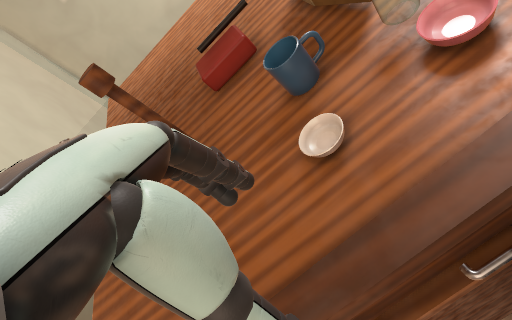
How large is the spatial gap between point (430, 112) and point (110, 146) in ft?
1.483

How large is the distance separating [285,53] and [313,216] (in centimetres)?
33.7

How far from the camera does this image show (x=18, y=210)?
5.5 centimetres

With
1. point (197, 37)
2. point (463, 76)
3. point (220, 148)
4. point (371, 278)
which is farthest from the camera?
point (197, 37)

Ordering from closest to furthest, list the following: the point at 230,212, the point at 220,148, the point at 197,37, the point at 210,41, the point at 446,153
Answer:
the point at 446,153 < the point at 230,212 < the point at 220,148 < the point at 210,41 < the point at 197,37

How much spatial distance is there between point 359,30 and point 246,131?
298 mm

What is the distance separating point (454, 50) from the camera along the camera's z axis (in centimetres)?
45.9

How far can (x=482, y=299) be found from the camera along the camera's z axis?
0.797m

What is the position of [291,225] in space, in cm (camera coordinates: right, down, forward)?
(5.5, 10.1, 49.3)

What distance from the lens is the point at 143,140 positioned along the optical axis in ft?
0.315

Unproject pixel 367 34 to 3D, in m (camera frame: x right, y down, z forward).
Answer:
(0.207, -0.233, 0.593)

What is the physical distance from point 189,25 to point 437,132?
3.750 ft

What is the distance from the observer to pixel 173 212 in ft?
0.253

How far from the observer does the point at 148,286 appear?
76 mm

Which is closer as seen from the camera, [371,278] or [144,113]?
[371,278]

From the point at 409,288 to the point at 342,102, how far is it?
1.208 ft

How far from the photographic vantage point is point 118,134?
0.303ft

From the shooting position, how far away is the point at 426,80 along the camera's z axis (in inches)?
18.30

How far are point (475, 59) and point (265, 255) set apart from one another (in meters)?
0.406

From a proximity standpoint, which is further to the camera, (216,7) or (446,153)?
(216,7)

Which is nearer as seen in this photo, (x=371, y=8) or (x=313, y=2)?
(x=371, y=8)

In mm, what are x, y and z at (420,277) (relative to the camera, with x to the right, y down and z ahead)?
(299, 214, 581)

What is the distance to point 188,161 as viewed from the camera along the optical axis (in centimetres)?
13.2
